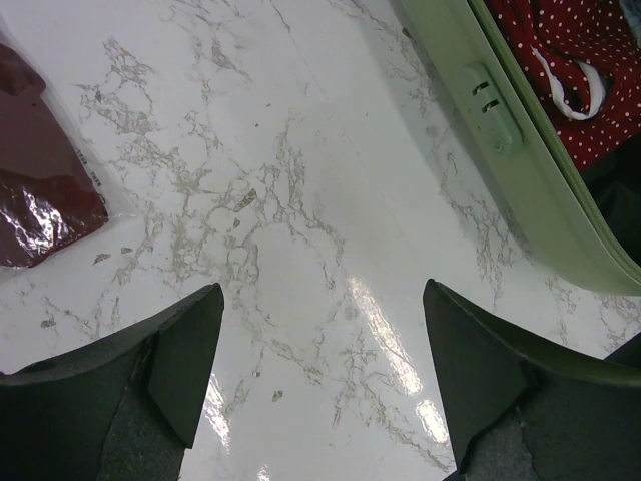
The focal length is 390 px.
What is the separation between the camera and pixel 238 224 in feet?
1.119

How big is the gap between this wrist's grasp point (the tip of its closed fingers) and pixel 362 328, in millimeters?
210

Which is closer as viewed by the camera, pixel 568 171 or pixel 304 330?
pixel 568 171

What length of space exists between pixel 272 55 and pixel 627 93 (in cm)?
31.1

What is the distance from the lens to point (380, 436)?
33.8 centimetres

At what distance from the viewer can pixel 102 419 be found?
0.070 m

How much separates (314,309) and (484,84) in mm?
227

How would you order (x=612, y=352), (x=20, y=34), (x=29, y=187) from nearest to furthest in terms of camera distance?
(x=29, y=187), (x=20, y=34), (x=612, y=352)

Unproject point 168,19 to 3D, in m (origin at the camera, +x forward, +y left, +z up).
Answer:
(0.355, 0.144, 0.203)

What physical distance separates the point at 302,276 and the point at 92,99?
0.236 meters

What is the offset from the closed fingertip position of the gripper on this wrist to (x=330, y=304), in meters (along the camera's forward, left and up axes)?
(0.197, -0.005, -0.036)

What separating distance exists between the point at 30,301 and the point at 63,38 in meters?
0.225

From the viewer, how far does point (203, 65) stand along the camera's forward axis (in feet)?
1.166

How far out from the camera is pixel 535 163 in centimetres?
29.3

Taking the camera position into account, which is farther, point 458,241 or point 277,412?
point 458,241

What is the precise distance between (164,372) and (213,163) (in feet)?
0.902

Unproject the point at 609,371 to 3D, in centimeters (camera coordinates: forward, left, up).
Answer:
(6.9, -5.0, -2.3)

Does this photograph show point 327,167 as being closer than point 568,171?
No

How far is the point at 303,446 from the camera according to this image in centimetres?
32.5

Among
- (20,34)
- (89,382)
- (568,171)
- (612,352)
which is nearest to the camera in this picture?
(89,382)

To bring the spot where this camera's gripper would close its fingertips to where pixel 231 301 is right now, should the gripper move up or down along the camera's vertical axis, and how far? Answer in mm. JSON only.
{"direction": "down", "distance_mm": 31}

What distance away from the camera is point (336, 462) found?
32.8 centimetres

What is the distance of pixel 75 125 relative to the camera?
0.328 meters

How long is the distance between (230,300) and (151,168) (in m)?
0.131

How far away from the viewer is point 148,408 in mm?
88

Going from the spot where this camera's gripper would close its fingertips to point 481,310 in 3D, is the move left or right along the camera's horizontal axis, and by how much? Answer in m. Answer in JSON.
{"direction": "right", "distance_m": 0.045}

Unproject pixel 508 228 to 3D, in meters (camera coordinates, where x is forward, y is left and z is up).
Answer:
(0.388, -0.181, 0.013)
